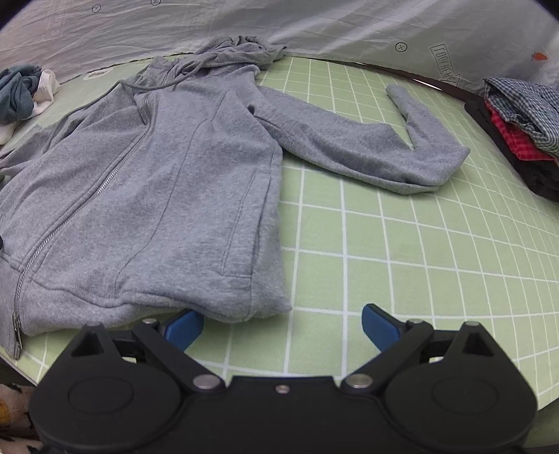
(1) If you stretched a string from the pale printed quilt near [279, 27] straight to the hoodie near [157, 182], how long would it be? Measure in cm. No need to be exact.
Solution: 50 centimeters
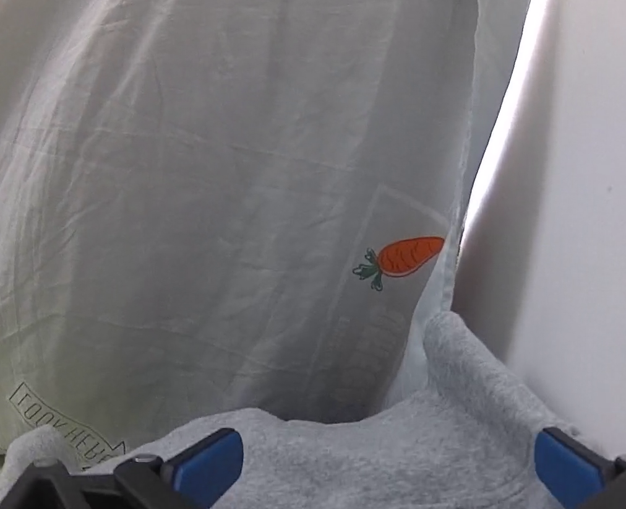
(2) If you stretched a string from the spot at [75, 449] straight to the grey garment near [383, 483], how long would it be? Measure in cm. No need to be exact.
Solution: 33 centimeters
